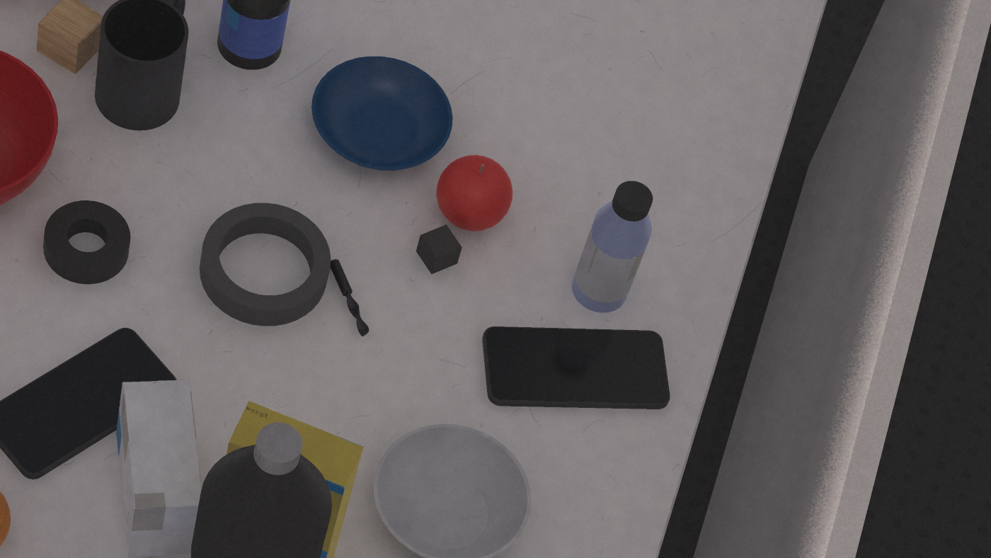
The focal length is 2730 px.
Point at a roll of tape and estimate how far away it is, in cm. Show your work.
Pixel: (83, 261)
Endpoints: (44, 242), (129, 242)
Span in pixels = 129 − 44 = 85 px
Real span ≈ 6.7 cm
Distance from the camera = focal length × real span / span in pixels = 2730 × 6.7 / 85 = 215.2 cm
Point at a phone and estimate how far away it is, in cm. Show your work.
Pixel: (575, 367)
Endpoints: (485, 366), (666, 369)
Span in pixels = √((666 − 485)² + (369 − 366)²) = 181 px
Real span ≈ 14.9 cm
Distance from the camera = focal length × real span / span in pixels = 2730 × 14.9 / 181 = 224.7 cm
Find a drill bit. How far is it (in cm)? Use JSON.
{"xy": [347, 294], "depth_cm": 219.6}
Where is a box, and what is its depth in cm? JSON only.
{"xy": [158, 467], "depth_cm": 200.1}
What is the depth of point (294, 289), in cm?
217.0
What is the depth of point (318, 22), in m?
2.356
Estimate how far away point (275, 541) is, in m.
1.792
